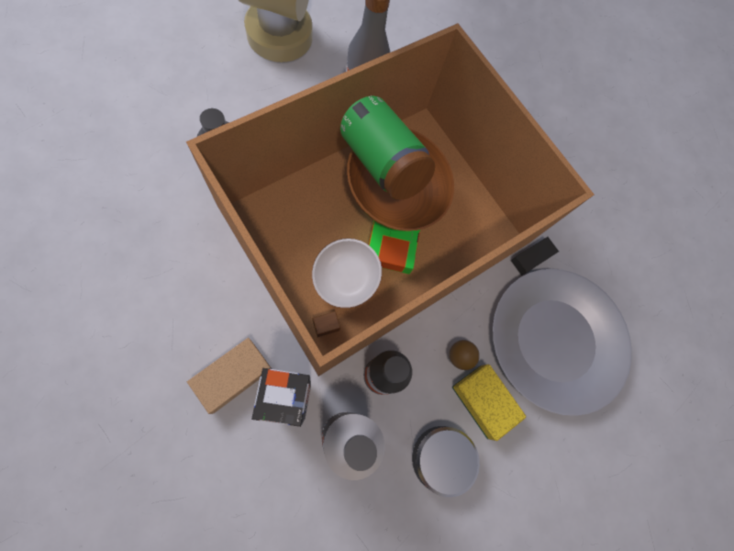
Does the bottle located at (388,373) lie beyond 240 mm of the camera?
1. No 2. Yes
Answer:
2
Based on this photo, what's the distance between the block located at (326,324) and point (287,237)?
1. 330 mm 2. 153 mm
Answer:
2
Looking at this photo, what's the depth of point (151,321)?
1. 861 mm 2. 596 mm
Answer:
2
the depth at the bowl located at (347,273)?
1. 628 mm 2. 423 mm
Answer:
1
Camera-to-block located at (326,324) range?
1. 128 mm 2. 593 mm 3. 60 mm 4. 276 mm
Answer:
2
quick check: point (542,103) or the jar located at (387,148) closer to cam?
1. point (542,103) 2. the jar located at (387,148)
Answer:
2
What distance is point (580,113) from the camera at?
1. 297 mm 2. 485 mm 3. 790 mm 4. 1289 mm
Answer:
3
